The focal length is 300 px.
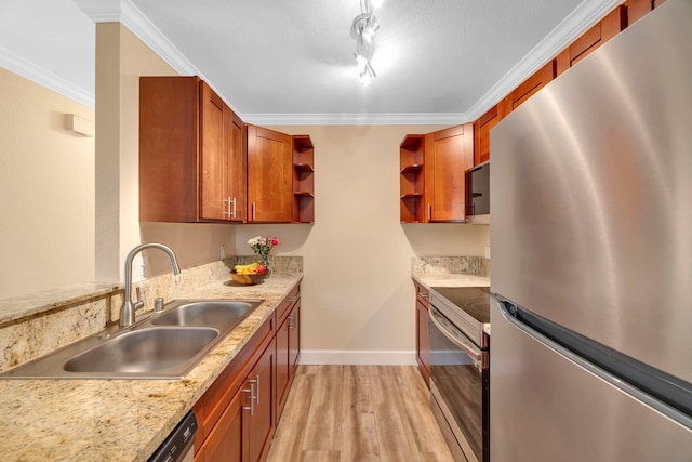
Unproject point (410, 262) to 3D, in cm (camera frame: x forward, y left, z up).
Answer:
(305, -67, -32)

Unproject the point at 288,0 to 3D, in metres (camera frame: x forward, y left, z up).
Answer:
(1.56, 0.30, 1.21)

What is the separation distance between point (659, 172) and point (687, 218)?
0.27ft

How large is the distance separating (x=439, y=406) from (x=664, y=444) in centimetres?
180

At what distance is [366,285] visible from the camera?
307cm

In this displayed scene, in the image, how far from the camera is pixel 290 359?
2.45m

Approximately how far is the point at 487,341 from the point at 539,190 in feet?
2.75

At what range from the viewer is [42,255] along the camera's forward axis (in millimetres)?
2314

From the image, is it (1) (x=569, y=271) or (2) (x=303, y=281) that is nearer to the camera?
(1) (x=569, y=271)

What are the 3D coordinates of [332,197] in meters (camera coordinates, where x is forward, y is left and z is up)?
(3.07, 0.14, 0.35)

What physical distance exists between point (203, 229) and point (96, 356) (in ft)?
4.50

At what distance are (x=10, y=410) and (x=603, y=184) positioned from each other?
147 cm

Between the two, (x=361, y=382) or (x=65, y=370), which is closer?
(x=65, y=370)

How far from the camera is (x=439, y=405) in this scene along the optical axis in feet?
6.61

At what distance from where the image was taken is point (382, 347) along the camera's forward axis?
120 inches

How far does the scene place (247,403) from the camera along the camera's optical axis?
131cm

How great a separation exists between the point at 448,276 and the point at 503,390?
6.46 ft

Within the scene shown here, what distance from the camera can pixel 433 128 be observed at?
121 inches

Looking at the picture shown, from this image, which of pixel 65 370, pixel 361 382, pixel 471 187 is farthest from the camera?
pixel 361 382

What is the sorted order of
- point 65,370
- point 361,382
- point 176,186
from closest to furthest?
point 65,370, point 176,186, point 361,382

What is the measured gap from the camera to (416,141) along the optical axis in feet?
9.41

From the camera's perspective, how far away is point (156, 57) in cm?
184

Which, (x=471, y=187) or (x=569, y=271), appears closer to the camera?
(x=569, y=271)
